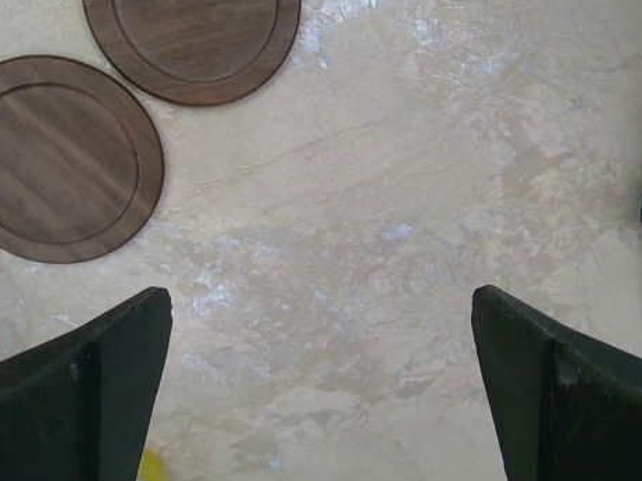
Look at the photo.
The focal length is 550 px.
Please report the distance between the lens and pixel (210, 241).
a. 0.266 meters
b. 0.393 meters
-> a
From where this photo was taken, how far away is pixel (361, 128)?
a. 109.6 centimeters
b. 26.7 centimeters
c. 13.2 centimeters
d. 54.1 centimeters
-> b
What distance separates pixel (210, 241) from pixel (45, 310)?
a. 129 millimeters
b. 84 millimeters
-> b
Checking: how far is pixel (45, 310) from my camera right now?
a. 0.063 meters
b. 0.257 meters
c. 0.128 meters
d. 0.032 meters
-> b
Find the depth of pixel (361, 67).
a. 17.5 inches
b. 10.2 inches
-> b
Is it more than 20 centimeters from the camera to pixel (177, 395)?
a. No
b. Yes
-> b
